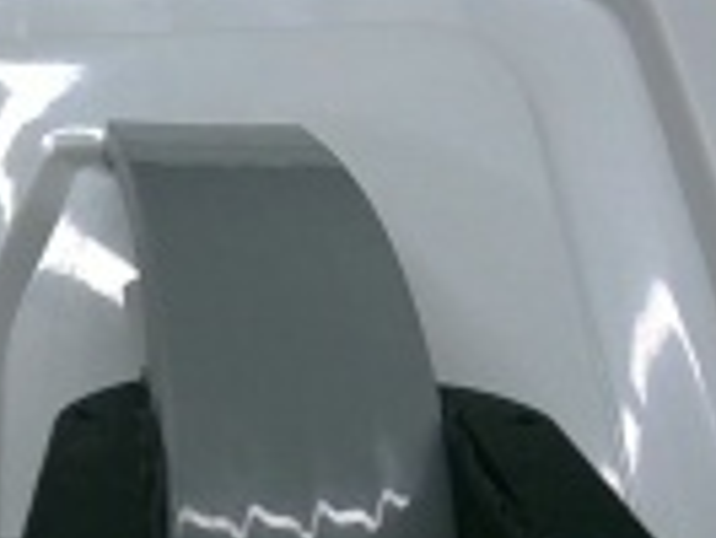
Q: Which is the more faraway one, the spot at pixel (153, 99) or the spot at pixel (358, 508)?
A: the spot at pixel (153, 99)
Q: How far into the scene is the spot at pixel (600, 416), counting from the camera in centimeters? Roughly is fine. Write numbers in words.
A: fifteen centimetres
Q: Tell me the distance from the camera to the spot at pixel (637, 465). Give it in centimeters. Roughly is fine. Write numbers in words.
A: fifteen centimetres
Q: Under 15 centimetres from the camera, the spot at pixel (584, 486)?
A: yes
Q: Can you estimate how far the spot at pixel (358, 508) is from the spot at pixel (637, 465) in centimeters? Roughly is fine. Write numbers in words.
A: seven centimetres
Q: does the spot at pixel (83, 363) sit closer to the lens than the spot at pixel (368, 99) does
A: yes
Q: Please estimate how far the spot at pixel (368, 99) lies from the spot at pixel (584, 486). Give it in centimeters. Roughly is fine. Write numbers in words.
A: ten centimetres
Q: How far is the spot at pixel (153, 99) from the spot at pixel (600, 416) in centimeters? Roughly is fine. Write numbers in words.
A: eight centimetres
